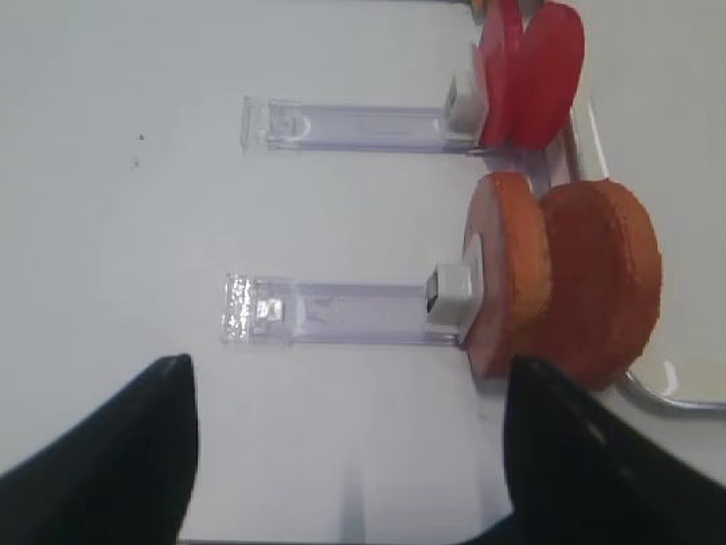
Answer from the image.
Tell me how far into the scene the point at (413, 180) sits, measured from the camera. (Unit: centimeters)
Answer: about 39.8 centimeters
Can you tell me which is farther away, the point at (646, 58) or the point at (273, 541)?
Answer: the point at (646, 58)
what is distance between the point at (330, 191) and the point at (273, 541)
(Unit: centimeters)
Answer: about 19.0 centimeters
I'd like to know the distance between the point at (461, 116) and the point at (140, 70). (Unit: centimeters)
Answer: about 21.3 centimeters
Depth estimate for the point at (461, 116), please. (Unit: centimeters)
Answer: about 39.2 centimeters
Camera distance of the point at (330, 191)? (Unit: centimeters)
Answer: about 39.1 centimeters
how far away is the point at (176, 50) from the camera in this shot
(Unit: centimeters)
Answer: about 43.6 centimeters
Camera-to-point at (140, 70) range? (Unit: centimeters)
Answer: about 42.6 centimeters
